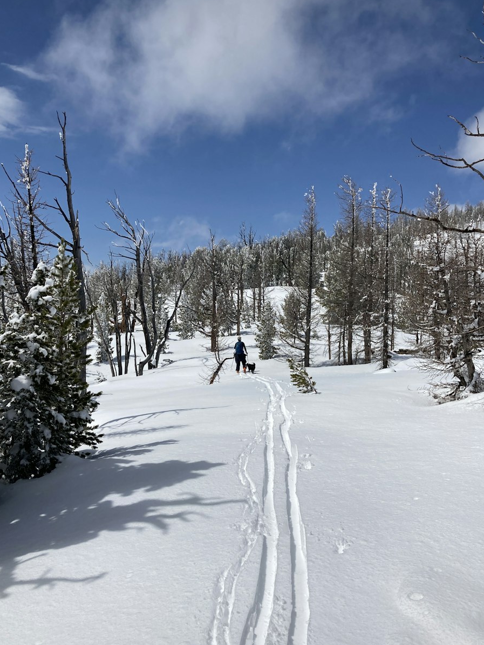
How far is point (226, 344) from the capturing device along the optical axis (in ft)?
116

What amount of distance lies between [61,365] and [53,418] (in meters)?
0.84

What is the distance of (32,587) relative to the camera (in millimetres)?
2970

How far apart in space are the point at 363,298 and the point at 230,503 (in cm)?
2217

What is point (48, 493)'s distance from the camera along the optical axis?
503cm

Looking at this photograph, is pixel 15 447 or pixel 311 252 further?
pixel 311 252

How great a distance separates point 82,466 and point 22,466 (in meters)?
0.86

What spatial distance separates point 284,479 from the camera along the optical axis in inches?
182

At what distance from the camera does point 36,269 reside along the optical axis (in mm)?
6692

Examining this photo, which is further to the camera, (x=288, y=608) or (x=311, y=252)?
(x=311, y=252)

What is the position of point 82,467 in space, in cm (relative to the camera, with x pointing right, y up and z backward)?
(-241, -219, -570)

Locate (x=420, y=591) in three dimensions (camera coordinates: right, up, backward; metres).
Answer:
(1.20, -1.81, -2.54)

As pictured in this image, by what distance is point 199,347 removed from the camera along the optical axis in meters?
38.8

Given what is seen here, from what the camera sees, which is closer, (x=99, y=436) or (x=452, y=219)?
(x=99, y=436)

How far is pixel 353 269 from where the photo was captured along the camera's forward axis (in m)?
25.4

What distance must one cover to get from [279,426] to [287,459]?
75.6 inches

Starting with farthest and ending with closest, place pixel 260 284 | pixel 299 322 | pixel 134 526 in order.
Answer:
pixel 260 284 > pixel 299 322 > pixel 134 526

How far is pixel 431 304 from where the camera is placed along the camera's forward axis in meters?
13.3

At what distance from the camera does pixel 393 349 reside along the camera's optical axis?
36.0m

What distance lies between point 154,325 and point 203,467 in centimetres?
2013

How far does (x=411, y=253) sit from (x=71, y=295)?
12316mm

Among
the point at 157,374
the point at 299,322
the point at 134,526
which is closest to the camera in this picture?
the point at 134,526

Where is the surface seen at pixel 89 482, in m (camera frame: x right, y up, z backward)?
(-2.06, -2.18, -5.11)
